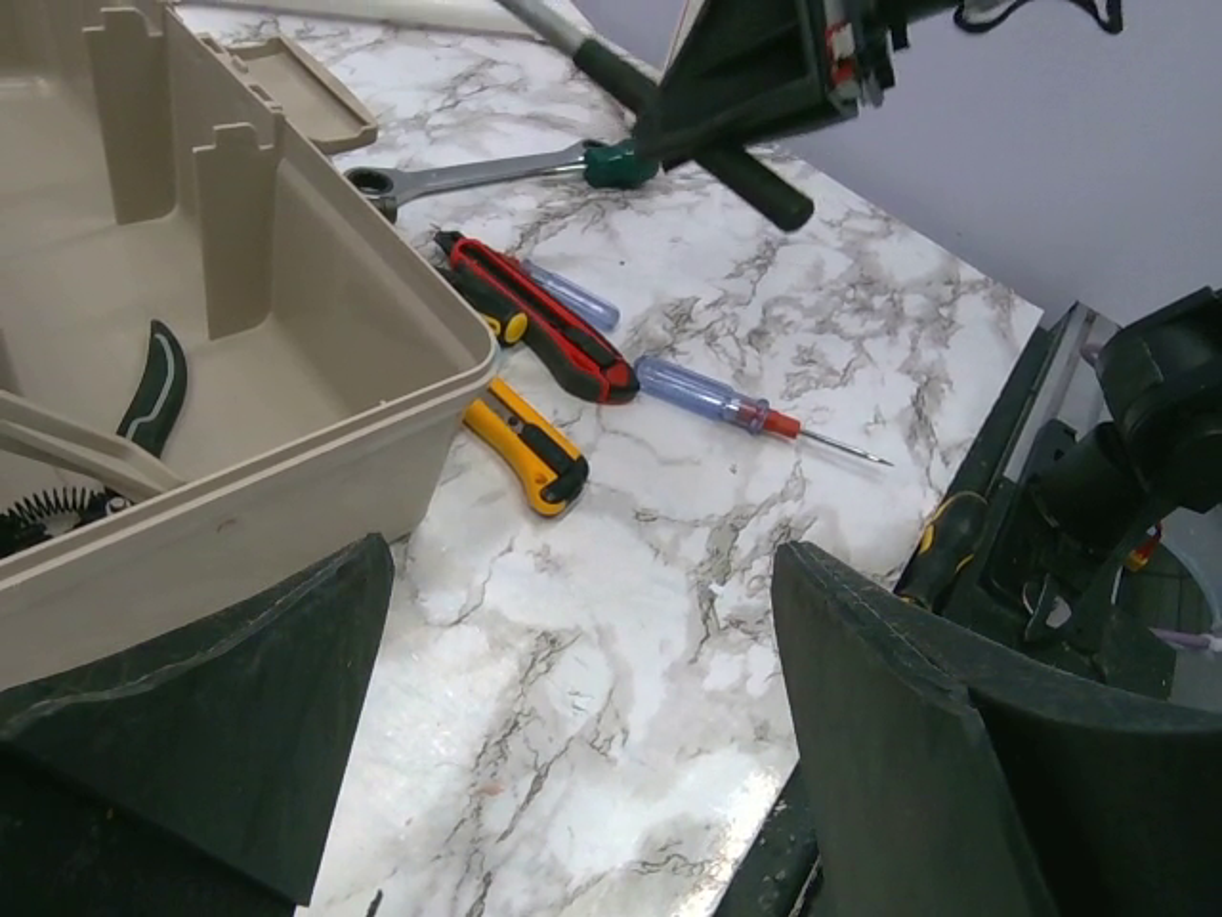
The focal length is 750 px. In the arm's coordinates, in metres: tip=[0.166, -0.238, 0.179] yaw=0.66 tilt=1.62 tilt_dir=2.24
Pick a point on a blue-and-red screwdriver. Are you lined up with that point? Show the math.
Blue-and-red screwdriver: at (673, 383)
Spot straight below the gripper: (472, 823)
Error right in the picture ≈ 0.083 m
Error up in the picture ≈ 0.244 m
Picture right, in the arm's axes = (cos(yaw), sin(yaw)) = (cos(0.66), sin(0.66)) = (0.790, 0.613)
Picture up, in the arm's axes = (-sin(yaw), cos(yaw)) = (-0.613, 0.790)
Move = error right · picture right + error up · picture up = 0.083 · (0.790, 0.613) + 0.244 · (-0.613, 0.790) = (-0.084, 0.244) m
Goal = tip + move = (0.166, -0.238) + (-0.084, 0.244) = (0.082, 0.006) m
Length of the move = √((-0.084)² + 0.244²) = 0.258 m
Lined up (within 0.02 m)? 0.258 ≥ 0.02, so no
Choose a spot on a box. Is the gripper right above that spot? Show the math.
Box: at (167, 199)
Spot straight below the gripper: (472, 823)
Error right in the picture ≈ -0.209 m
Error up in the picture ≈ 0.295 m
Picture right, in the arm's axes = (cos(yaw), sin(yaw)) = (cos(0.66), sin(0.66)) = (0.790, 0.613)
Picture up, in the arm's axes = (-sin(yaw), cos(yaw)) = (-0.613, 0.790)
Move = error right · picture right + error up · picture up = -0.209 · (0.790, 0.613) + 0.295 · (-0.613, 0.790) = (-0.346, 0.105) m
Goal = tip + move = (0.166, -0.238) + (-0.346, 0.105) = (-0.180, -0.133) m
Length of the move = √((-0.346)² + 0.105²) = 0.362 m
Lined up (within 0.02 m)? 0.362 ≥ 0.02, so no
